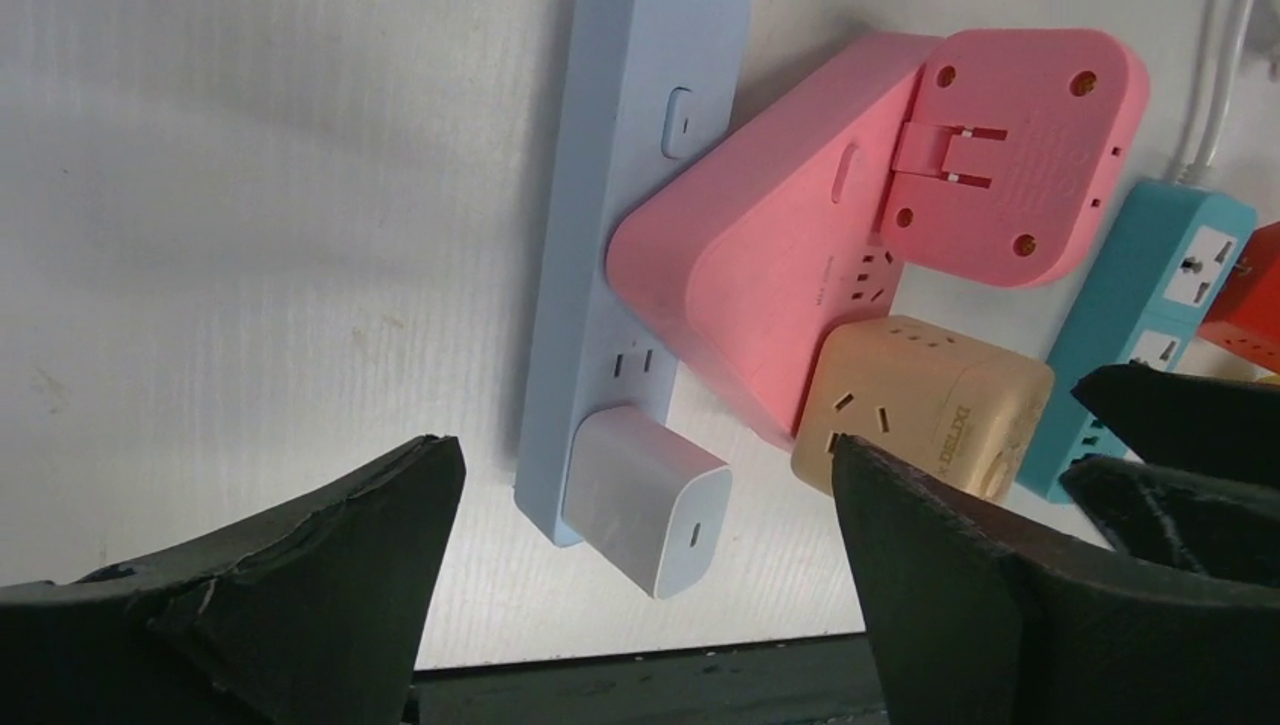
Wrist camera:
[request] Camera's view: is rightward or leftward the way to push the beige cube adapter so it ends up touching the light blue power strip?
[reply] leftward
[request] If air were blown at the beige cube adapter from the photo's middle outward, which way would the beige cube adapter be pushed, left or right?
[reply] right
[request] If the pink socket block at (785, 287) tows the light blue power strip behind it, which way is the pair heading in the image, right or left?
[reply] right
